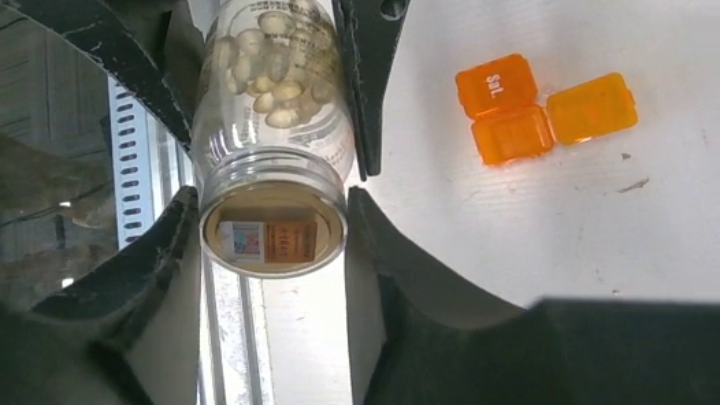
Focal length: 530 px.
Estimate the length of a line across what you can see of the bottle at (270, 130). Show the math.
Actual size ~ 4.7 cm
Edges: (195, 130), (352, 130)
Size in pixels = 352 - 195 = 157 px
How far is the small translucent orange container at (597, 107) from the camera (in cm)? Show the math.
Actual size ~ 2.7 cm
Edges: (583, 84), (599, 134)
Size in pixels = sqrt((599 - 583)**2 + (134 - 84)**2) = 52 px
Depth = focal length * actual size / size in pixels = 530 * 2.7 / 52 = 27.5 cm
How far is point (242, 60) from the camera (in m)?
0.160
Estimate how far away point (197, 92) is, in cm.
17.5
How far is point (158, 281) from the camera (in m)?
0.082
